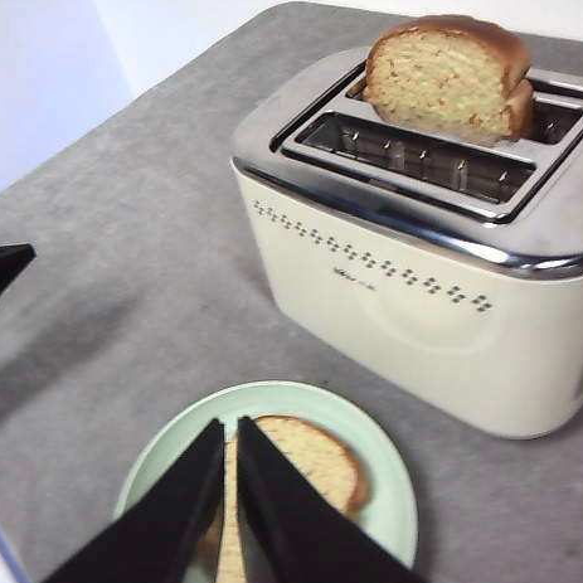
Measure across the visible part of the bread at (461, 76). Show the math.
True span: about 9.1 cm
Edge pixels: (369, 56), (531, 92)
Apparent span = sqrt((531 - 369)^2 + (92 - 56)^2) = 166 px
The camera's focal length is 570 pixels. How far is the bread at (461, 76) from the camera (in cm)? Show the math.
Distance from the camera = focal length * true span / apparent span = 570 * 9.1 / 166 = 31.2 cm
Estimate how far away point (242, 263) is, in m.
0.570
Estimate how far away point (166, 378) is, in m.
0.500
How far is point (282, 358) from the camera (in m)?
0.481
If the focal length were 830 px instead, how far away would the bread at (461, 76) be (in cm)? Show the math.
Distance from the camera = focal length * true span / apparent span = 830 * 9.1 / 166 = 45.5 cm
